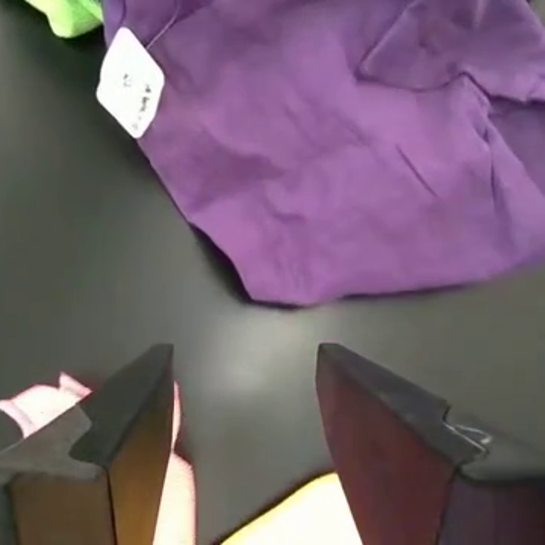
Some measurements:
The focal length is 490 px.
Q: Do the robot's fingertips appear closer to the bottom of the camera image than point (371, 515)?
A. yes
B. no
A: B
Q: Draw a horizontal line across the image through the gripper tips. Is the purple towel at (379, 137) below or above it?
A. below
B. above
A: B
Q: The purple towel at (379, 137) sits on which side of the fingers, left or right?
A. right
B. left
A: A
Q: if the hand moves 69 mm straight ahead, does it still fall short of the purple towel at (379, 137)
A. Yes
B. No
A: A
